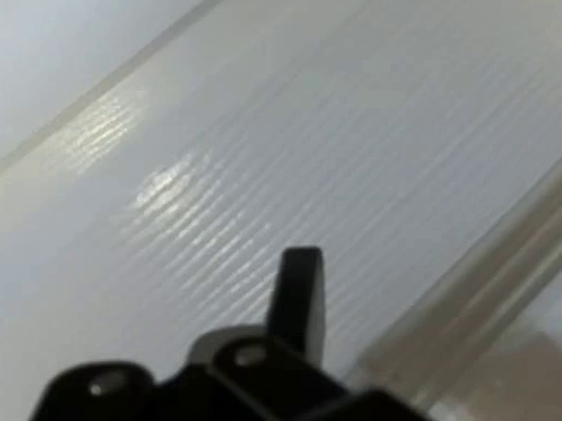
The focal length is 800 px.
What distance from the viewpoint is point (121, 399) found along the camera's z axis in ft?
0.353

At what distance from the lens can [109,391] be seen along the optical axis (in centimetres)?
10.9

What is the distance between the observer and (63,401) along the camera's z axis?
10.8cm

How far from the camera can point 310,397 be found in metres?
0.105
